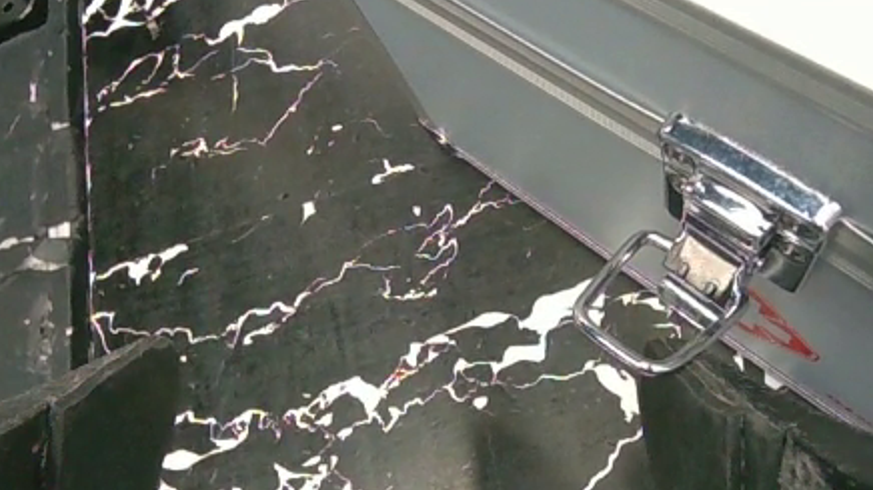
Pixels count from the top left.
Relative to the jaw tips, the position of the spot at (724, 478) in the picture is lower.
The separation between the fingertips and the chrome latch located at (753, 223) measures 0.067 m.
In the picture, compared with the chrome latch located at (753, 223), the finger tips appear lower.
